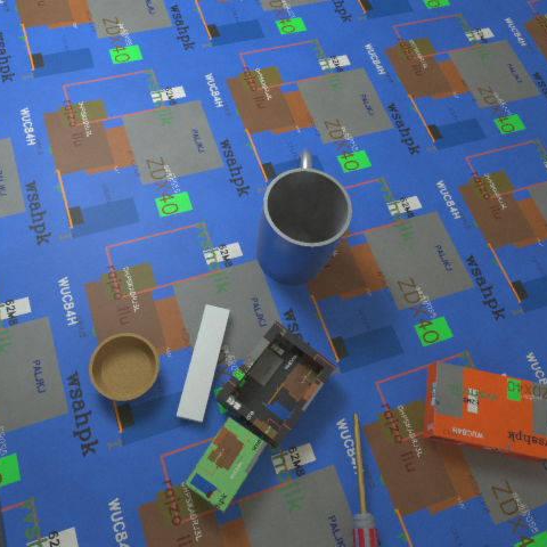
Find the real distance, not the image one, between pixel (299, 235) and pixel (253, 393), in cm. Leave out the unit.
15.7
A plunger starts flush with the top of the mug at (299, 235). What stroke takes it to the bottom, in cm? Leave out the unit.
8.4
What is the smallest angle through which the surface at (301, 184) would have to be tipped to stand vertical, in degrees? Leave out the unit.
0
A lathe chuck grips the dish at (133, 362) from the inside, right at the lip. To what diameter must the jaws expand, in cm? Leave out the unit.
5.0
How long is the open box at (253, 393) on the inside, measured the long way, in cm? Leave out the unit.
6.4
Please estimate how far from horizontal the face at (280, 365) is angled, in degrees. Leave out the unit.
0
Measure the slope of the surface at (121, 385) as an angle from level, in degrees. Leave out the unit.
0
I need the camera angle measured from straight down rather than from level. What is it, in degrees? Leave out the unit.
24
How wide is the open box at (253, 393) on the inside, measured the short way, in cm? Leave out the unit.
4.8
